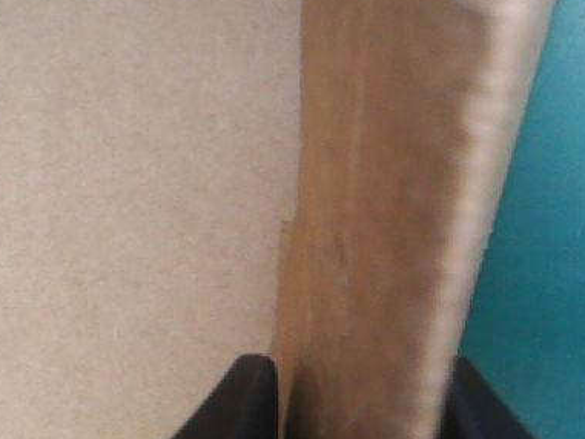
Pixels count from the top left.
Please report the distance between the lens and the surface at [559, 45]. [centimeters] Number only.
15
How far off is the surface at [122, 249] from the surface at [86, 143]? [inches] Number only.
1
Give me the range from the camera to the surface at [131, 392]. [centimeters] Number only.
18
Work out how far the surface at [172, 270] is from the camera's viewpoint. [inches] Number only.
7
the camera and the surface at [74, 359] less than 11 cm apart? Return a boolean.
false
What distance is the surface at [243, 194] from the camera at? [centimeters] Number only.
17
